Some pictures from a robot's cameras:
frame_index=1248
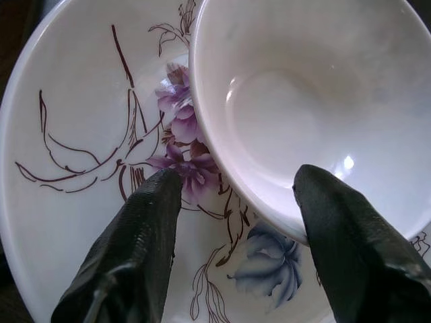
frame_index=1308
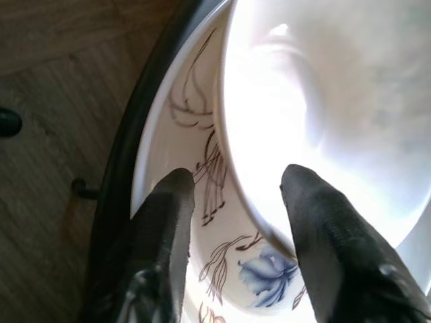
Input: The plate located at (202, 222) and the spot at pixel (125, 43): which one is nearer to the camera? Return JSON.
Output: {"result": "plate located at (202, 222)"}
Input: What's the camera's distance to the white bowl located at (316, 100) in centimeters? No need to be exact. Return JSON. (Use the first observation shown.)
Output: {"result_cm": 15}
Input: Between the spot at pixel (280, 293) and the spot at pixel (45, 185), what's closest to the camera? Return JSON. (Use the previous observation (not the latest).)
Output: {"result": "spot at pixel (45, 185)"}
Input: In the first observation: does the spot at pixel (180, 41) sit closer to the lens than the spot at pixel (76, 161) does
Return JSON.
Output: {"result": false}
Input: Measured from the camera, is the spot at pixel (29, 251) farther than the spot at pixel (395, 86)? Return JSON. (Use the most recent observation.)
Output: {"result": true}
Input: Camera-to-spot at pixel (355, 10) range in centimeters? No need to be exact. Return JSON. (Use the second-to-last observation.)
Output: {"result_cm": 13}
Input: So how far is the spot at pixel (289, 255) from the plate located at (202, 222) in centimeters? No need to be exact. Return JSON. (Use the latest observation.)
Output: {"result_cm": 5}
